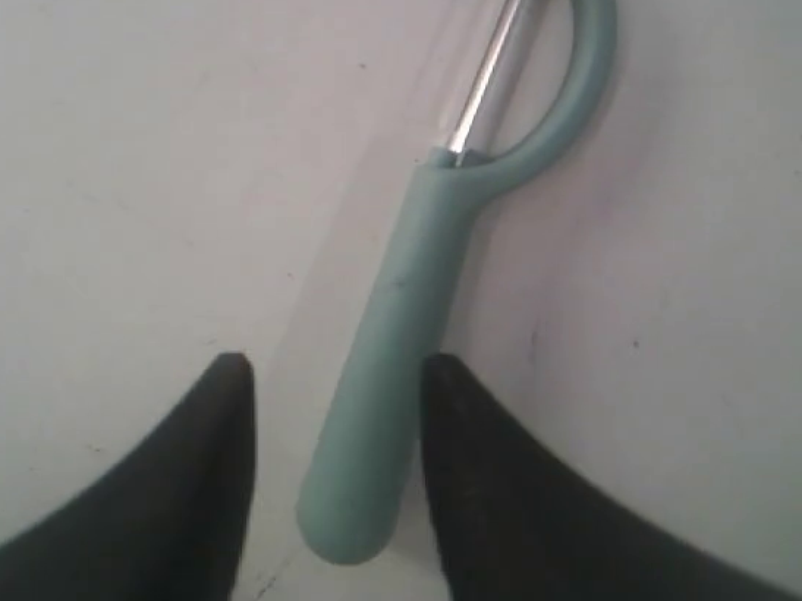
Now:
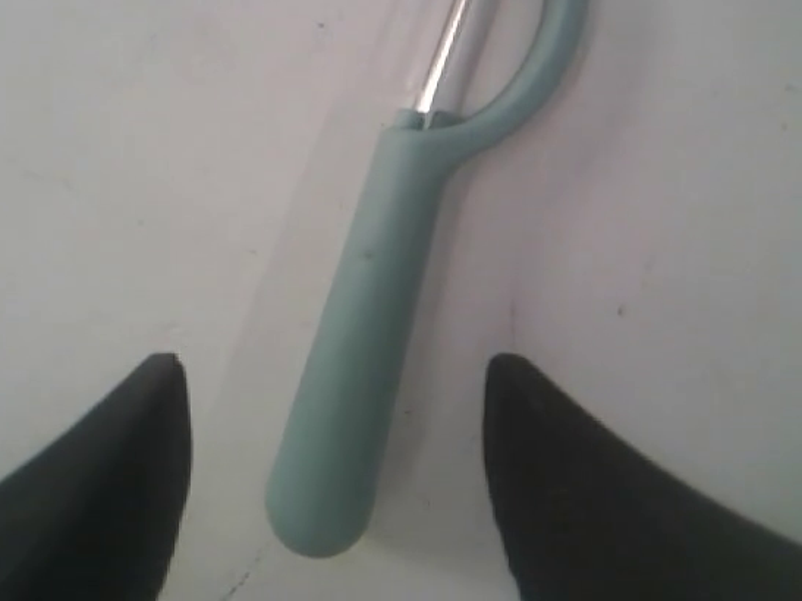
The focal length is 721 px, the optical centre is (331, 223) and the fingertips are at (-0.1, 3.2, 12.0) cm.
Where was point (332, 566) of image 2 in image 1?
[354, 573]
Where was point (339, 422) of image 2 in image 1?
[369, 438]
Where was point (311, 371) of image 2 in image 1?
[343, 389]
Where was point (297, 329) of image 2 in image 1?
[329, 350]
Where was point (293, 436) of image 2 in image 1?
[325, 448]
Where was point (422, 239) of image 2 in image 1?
[451, 271]
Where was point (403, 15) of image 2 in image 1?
[440, 60]
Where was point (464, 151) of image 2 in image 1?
[493, 190]
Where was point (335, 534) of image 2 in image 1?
[360, 543]
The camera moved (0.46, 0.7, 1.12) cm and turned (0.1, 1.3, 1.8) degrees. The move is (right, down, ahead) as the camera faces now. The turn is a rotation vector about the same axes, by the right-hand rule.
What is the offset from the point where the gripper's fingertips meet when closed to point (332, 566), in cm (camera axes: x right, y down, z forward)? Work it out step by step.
Match in image 1: (354, 573)
Lens distortion: small
Corrected for the turn = (354, 573) rotated by (-0.1, -1.3, -1.8) degrees = (349, 574)
Parallax in x = 349 - 332 = 17 px
Pixels from centre = 349 - 331 = 18 px
Depth = (focal length * move right - pixels from centre * move ahead) / parallax = (721 * 0.46 - 18 * 1.12) / 17 = (331.66 - 20.16) / 17 = 311.5 / 17 = 18.3 cm
Right of the camera = (x - centre x) * depth / focal length = (332 - 331) * 18.3 / 721 = 0.0 cm
Down from the camera = (y - centre y) * depth / focal length = (566 - 223) * 18.3 / 721 = 8.7 cm
From the fingertips = (right, down, depth) - fingertips = (0.0, 8.7, 18.3) - (-0.1, 3.2, 12.0) = (0.1, 5.5, 6.3) cm
If I closed now, would that point be between the fingertips? no
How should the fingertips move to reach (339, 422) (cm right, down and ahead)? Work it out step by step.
Match in image 1: (369, 438)
Lens distortion: small
Corrected for the turn = (369, 438) rotated by (-0.1, -1.3, -1.8) degrees = (359, 438)
Parallax in x = 359 - 339 = 20 px
Pixels from centre = 359 - 331 = 28 px
Depth = (focal length * move right - pixels from centre * move ahead) / parallax = (721 * 0.46 - 28 * 1.12) / 20 = (331.66 - 31.36) / 20 = 300.3 / 20 = 15.0 cm
Right of the camera = (x - centre x) * depth / focal length = (339 - 331) * 15.0 / 721 = 0.2 cm
Down from the camera = (y - centre y) * depth / focal length = (422 - 223) * 15.0 / 721 = 4.1 cm
From the fingertips = (right, down, depth) - fingertips = (0.2, 4.1, 15.0) - (-0.1, 3.2, 12.0) = (0.3, 0.9, 3.0) cm
If I closed now, would that point be between the fingertips? no
